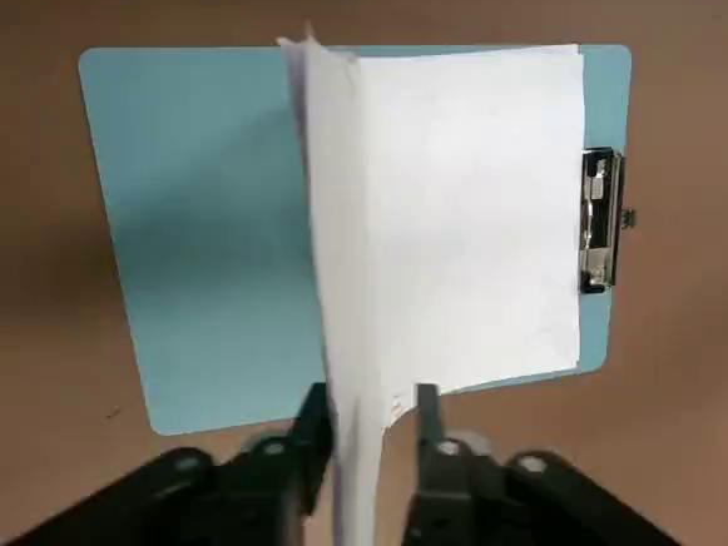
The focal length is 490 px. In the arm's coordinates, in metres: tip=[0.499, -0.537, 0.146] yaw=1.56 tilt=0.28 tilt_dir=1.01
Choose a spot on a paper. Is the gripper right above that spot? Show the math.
Paper: at (465, 219)
Where the gripper would land: (372, 392)
Error right in the image ≈ 0.083 m
Error up in the image ≈ 0.028 m
Image right, in the arm's axes = (cos(yaw), sin(yaw)) = (cos(1.56), sin(1.56)) = (0.011, 1.000)
Image up, in the arm's axes = (-sin(yaw), cos(yaw)) = (-1.000, 0.011)
Move = error right × image right + error up × image up = 0.083 × (0.011, 1.000) + 0.028 × (-1.000, 0.011) = (-0.027, 0.083) m
Goal = tip + move = (0.499, -0.537) + (-0.027, 0.083) = (0.472, -0.454) m
Distance to move = √((-0.027)² + 0.083²) = 0.087 m
Lined up (within 0.02 m)? 0.087 ≥ 0.02, so no
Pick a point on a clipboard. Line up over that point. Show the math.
Clipboard: at (201, 232)
Where the gripper would land: (372, 392)
Error right in the image ≈ -0.073 m
Error up in the image ≈ 0.029 m
Image right, in the arm's axes = (cos(yaw), sin(yaw)) = (cos(1.56), sin(1.56)) = (0.011, 1.000)
Image up, in the arm's axes = (-sin(yaw), cos(yaw)) = (-1.000, 0.011)
Move = error right × image right + error up × image up = -0.073 × (0.011, 1.000) + 0.029 × (-1.000, 0.011) = (-0.030, -0.073) m
Goal = tip + move = (0.499, -0.537) + (-0.030, -0.073) = (0.469, -0.610) m
Distance to move = √((-0.030)² + (-0.073)²) = 0.079 m
Already lined up (within 0.02 m)? 0.079 ≥ 0.02, so no
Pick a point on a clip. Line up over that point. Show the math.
Clip: at (600, 219)
Where the gripper would land: (372, 392)
Error right in the image ≈ 0.176 m
Error up in the image ≈ 0.024 m
Image right, in the arm's axes = (cos(yaw), sin(yaw)) = (cos(1.56), sin(1.56)) = (0.011, 1.000)
Image up, in the arm's axes = (-sin(yaw), cos(yaw)) = (-1.000, 0.011)
Move = error right × image right + error up × image up = 0.176 × (0.011, 1.000) + 0.024 × (-1.000, 0.011) = (-0.022, 0.176) m
Goal = tip + move = (0.499, -0.537) + (-0.022, 0.176) = (0.477, -0.361) m
Distance to move = √((-0.022)² + 0.176²) = 0.177 m
Already lined up (within 0.02 m)? 0.177 ≥ 0.02, so no
